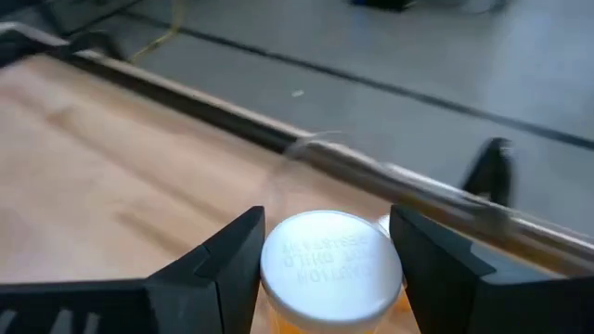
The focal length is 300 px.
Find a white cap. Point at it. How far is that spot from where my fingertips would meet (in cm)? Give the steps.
Where the fingertips would meet: pixel (332, 217), depth ≈ 10.9 cm
White cap: pixel (330, 267), depth ≈ 8.6 cm
Forward = object depth − fingertip depth = 8.6 − 10.9 = -2.3 cm
Right of the fingertips ≈ -0.3 cm
Down from the fingertips ≈ 1.0 cm
Straight-line distance = √(forward² + right² + down²) = √((-2.3)² + (-0.3)² + 1.0²) = 2.5 cm
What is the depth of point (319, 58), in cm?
205.6
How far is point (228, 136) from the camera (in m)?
0.351
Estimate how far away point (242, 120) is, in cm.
35.3
